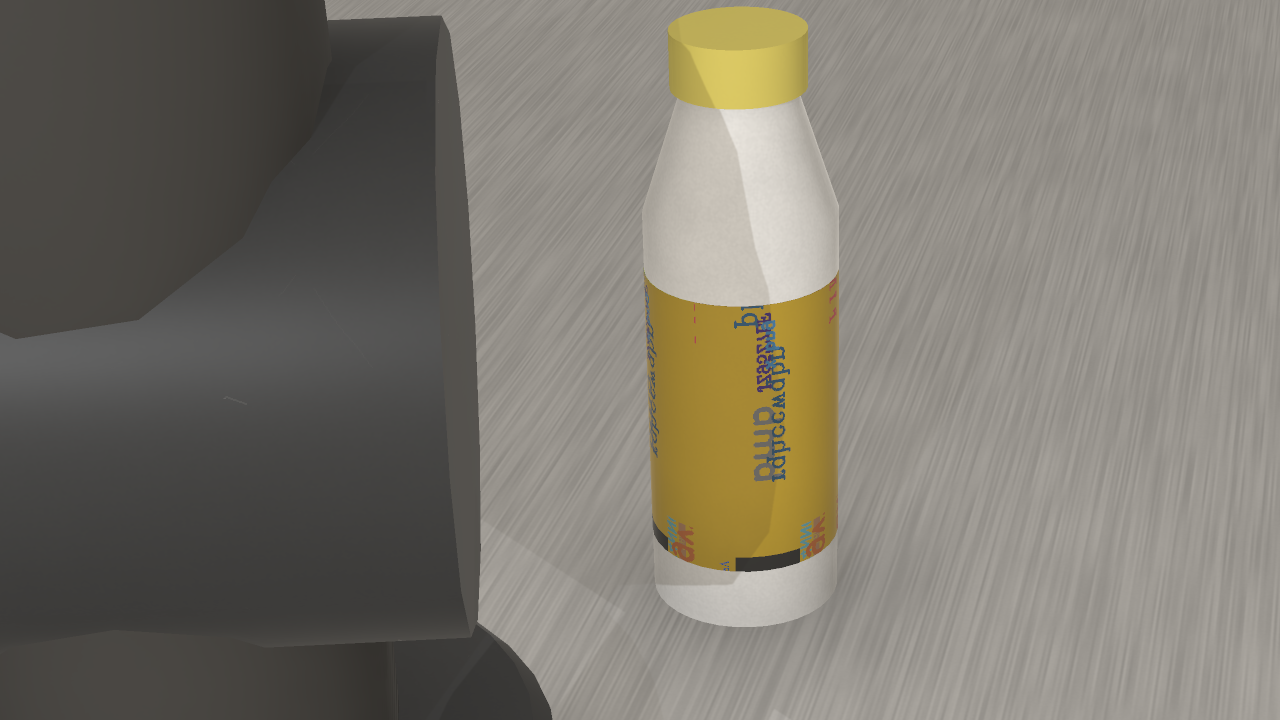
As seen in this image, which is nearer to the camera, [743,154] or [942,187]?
[743,154]

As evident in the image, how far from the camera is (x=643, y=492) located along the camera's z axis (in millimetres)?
594

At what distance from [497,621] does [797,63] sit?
0.150 m

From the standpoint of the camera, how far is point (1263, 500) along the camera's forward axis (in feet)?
1.903

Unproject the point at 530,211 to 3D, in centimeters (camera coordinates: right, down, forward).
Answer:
(-3.6, -4.9, 76.7)

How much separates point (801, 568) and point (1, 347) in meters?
0.233

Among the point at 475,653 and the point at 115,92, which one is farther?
the point at 475,653

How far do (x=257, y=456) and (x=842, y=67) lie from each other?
564 millimetres

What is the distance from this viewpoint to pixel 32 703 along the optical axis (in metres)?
0.390

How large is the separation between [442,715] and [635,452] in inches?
6.95

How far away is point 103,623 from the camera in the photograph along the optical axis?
1.236 feet

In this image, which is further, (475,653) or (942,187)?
(942,187)

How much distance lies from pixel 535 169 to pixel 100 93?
47.9cm

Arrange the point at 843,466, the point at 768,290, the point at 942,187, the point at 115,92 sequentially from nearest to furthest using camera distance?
the point at 115,92 → the point at 768,290 → the point at 843,466 → the point at 942,187

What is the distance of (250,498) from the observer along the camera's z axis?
14.04 inches

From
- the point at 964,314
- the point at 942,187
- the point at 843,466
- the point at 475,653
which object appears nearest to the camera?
the point at 475,653

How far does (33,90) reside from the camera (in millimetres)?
323

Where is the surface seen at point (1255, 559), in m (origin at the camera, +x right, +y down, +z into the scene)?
(0.147, 0.048, 0.555)

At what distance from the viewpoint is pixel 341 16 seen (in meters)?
0.965

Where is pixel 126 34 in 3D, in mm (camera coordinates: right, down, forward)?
(-71, -45, 322)

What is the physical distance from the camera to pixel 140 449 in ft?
1.159

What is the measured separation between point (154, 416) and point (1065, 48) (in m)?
0.610

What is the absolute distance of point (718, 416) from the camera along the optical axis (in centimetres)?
51.2
